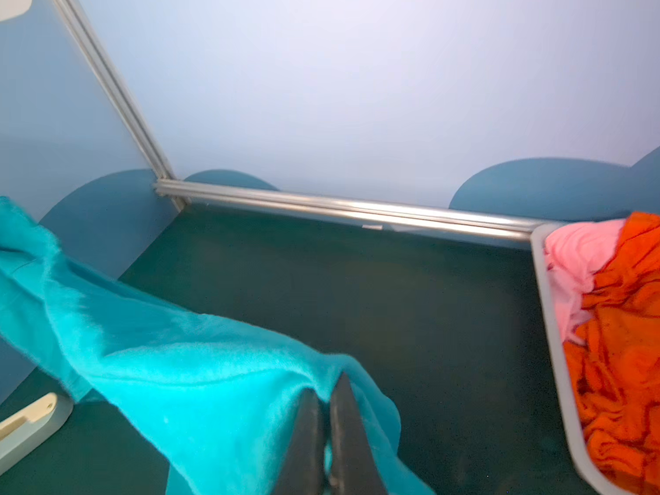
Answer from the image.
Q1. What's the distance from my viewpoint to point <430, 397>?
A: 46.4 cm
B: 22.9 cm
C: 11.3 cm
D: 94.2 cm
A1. A

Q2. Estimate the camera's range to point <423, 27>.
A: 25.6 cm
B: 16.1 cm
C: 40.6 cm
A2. C

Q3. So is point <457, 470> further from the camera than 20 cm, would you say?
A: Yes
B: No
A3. A

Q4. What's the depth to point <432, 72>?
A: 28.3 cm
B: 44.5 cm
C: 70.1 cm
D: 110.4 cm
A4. B

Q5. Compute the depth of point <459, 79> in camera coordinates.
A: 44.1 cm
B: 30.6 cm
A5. A

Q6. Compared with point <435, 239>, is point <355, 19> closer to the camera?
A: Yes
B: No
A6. A

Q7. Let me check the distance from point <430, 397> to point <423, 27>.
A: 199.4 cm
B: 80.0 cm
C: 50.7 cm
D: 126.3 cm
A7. C

